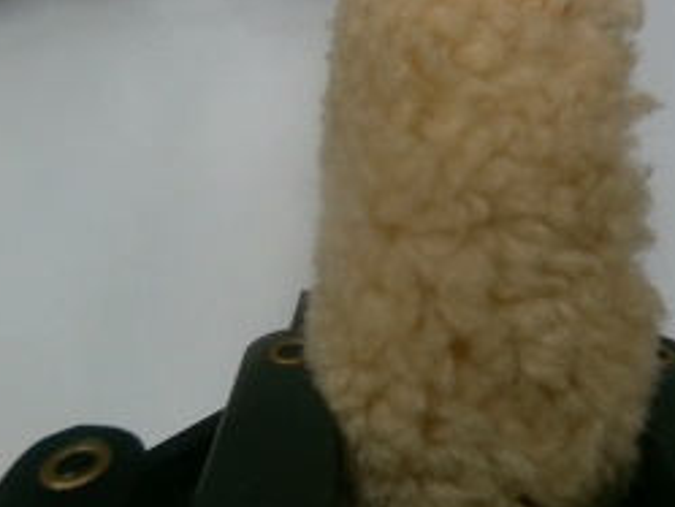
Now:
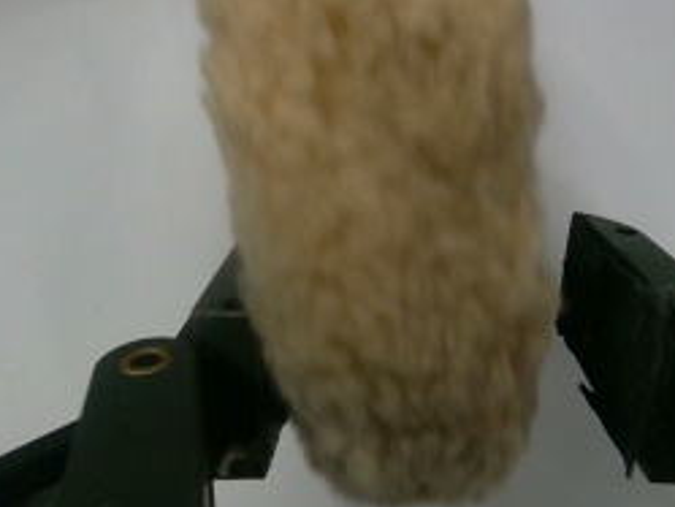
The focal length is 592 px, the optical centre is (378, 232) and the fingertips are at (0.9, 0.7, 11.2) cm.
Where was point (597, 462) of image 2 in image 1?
out of view
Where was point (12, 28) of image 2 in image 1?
[68, 51]
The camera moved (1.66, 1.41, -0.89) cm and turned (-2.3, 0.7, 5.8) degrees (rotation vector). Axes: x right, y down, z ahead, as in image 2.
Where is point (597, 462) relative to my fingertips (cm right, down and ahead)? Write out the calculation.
In image 1: out of view, so can't triangulate
Estimated depth ≈ 15.7 cm
Right of the camera = (x - centre x) · depth / focal length = (597 - 378) · 15.7 / 592 = 5.8 cm
Down from the camera = (y - centre y) · depth / focal length = (462 - 232) · 15.7 / 592 = 6.1 cm
Offset = (right, down, depth) - fingertips = (5.8, 6.1, 15.7) - (0.9, 0.7, 11.2) = (4.9, 5.4, 4.5) cm
Between the fingers? no
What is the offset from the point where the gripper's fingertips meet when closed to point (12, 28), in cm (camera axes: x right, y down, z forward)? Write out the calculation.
In image 1: (68, 51)
Lens distortion: small
Corrected for the turn = (68, 51) rotated by (2.3, -0.7, -5.8) degrees = (37, 57)
Shift in y = 57 - 28 = 29 px
Pixels from centre = 57 - 232 = -175 px
Depth = (focal length · move down - pixels from centre · move ahead) / shift = (592 · 1.41 - (-175) · (-0.89)) / 29 = (834.72 - 155.75) / 29 = 678.97 / 29 = 23.4 cm
Right of the camera ≈ -14.7 cm
Down from the camera ≈ -8.2 cm
Offset = (right, down, depth) - fingertips = (-14.7, -8.2, 23.4) - (0.9, 0.7, 11.2) = (-15.6, -8.9, 12.2) cm
Between the fingers? no
